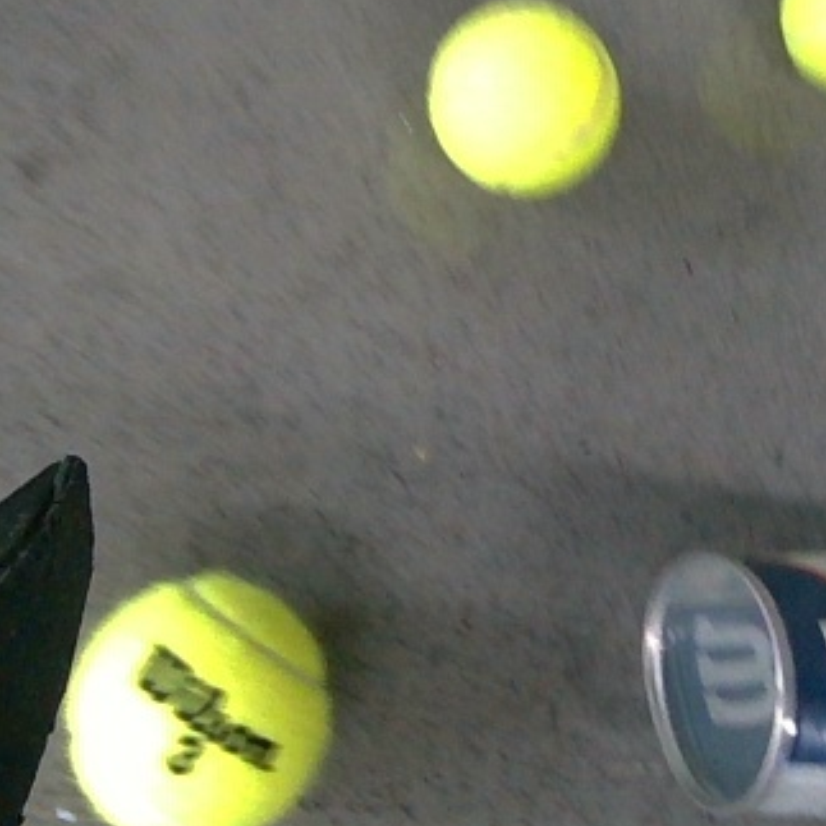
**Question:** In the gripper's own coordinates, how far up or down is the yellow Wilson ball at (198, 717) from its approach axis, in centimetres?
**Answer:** down: 16.0 centimetres

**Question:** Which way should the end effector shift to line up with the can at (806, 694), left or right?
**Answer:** right

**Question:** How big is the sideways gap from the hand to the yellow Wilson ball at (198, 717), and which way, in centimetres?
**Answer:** left: 6.3 centimetres

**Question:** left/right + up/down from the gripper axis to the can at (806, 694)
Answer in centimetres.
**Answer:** right: 10.6 centimetres; down: 17.7 centimetres

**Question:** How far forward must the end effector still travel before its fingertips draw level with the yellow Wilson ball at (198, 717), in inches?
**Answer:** approximately 3.8 inches

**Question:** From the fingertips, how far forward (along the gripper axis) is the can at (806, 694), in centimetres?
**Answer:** approximately 11.5 centimetres

